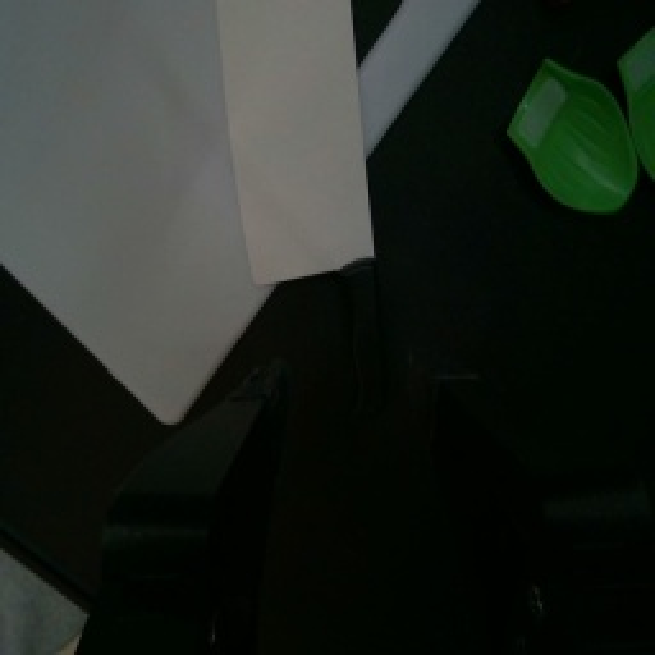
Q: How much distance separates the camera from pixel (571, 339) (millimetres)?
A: The depth is 175 millimetres.
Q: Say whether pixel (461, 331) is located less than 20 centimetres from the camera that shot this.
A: Yes.
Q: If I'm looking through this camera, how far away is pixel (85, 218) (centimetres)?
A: It's 16.7 centimetres away.
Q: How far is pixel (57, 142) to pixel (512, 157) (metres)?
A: About 0.183 metres.
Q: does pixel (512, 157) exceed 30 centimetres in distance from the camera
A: No.
